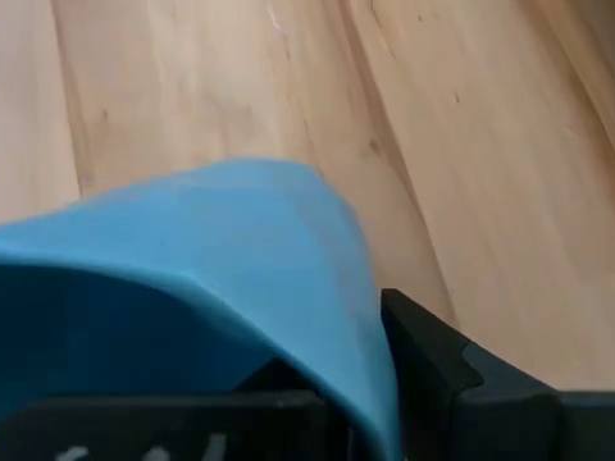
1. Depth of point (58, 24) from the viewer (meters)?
0.211
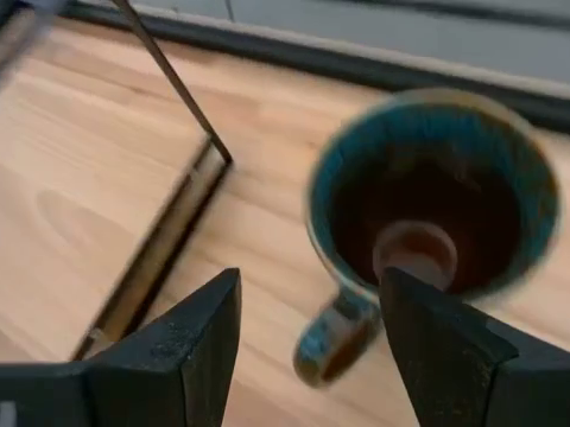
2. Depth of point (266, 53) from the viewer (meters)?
0.366
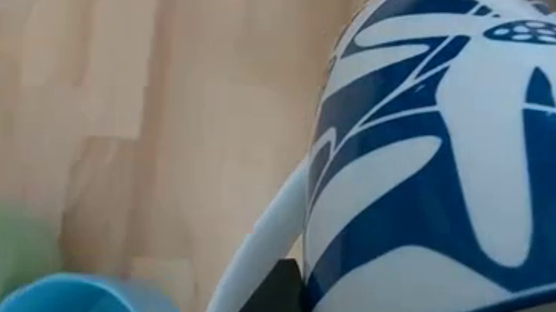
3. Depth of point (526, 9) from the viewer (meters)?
0.103
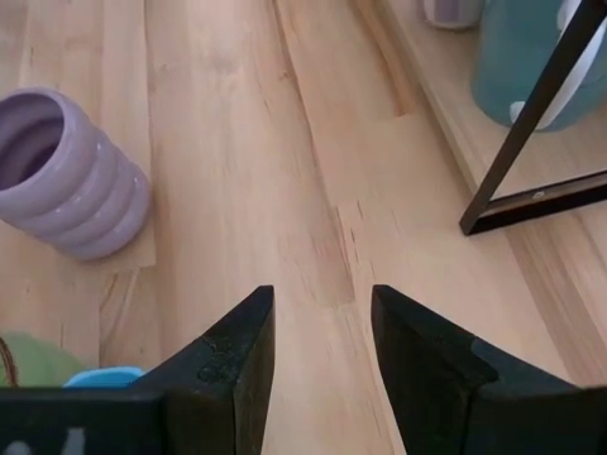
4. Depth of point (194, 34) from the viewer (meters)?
0.410
